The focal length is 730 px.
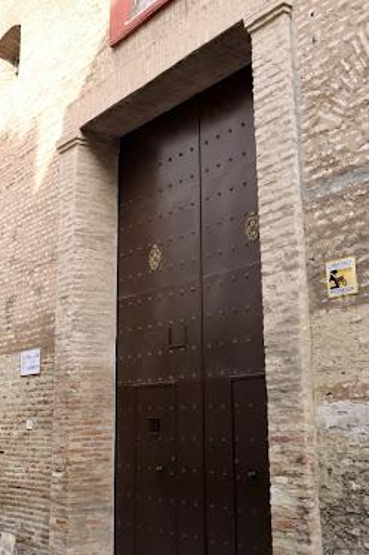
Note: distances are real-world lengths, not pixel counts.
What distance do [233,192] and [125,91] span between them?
1548 mm

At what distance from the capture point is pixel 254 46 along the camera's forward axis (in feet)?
17.0

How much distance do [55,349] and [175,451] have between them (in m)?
1.70

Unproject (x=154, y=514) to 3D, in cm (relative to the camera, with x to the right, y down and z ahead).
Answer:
(-25, 202, 648)

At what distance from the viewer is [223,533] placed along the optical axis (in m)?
5.65

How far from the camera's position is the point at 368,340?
4.17 meters

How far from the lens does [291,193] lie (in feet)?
15.4

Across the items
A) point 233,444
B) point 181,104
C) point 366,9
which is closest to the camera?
point 366,9

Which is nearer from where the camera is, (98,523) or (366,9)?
(366,9)

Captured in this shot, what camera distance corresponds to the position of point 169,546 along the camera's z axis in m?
6.23

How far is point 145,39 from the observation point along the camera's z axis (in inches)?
257

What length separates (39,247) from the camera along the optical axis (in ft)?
26.0

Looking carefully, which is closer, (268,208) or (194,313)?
(268,208)

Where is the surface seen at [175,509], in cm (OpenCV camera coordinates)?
(-7, 191, 625)

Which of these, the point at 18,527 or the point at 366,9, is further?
the point at 18,527

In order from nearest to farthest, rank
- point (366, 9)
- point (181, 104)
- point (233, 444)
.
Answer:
point (366, 9) < point (233, 444) < point (181, 104)

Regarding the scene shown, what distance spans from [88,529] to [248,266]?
2912 millimetres

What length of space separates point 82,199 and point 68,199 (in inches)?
6.2

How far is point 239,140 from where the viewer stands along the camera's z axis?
19.7ft

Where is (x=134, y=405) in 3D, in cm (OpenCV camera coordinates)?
(-47, 118, 694)

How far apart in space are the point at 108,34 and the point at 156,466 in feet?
13.5

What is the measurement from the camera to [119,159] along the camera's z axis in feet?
25.3

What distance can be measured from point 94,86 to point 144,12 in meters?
1.04
